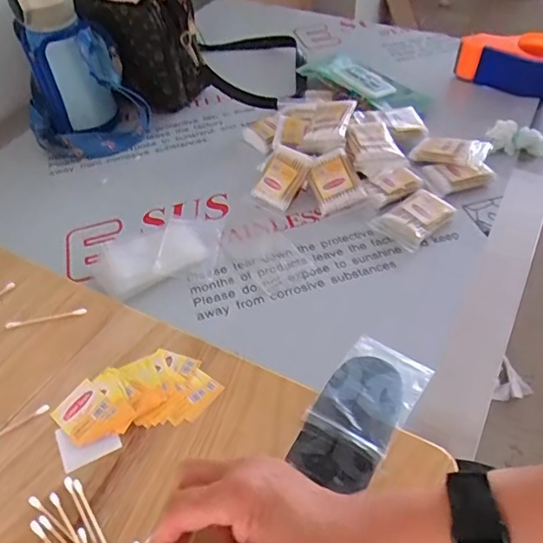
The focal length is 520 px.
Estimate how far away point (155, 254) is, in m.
0.580
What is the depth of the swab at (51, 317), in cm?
48.3
